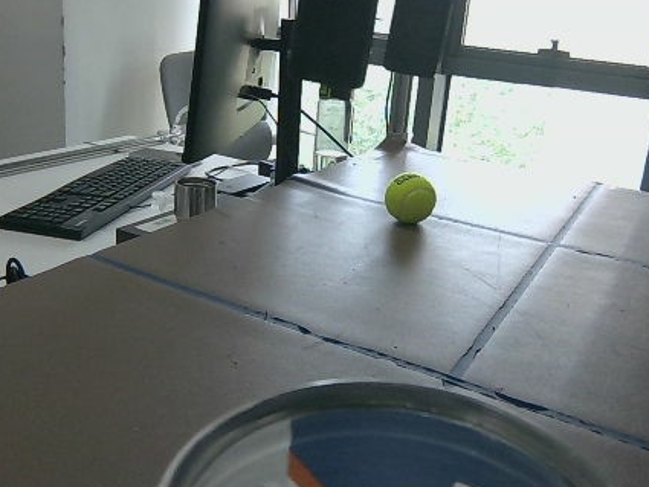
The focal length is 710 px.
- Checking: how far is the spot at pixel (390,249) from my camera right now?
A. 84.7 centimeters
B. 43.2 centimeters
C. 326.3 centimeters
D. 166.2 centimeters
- A. 84.7 centimeters
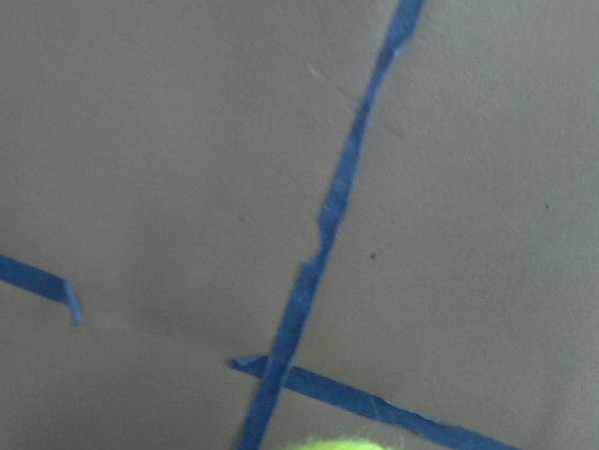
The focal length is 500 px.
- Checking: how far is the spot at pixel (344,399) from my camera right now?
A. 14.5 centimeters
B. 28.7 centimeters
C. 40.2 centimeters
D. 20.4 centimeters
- D. 20.4 centimeters
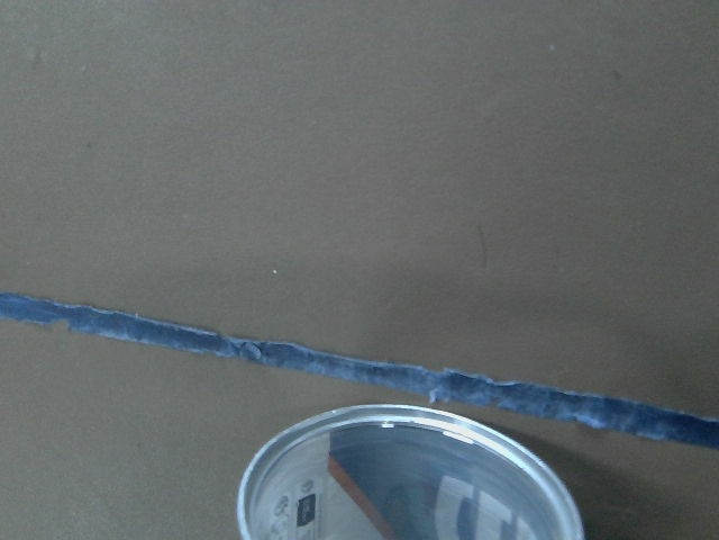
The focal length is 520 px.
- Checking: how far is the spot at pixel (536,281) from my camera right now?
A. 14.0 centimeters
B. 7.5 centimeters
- A. 14.0 centimeters
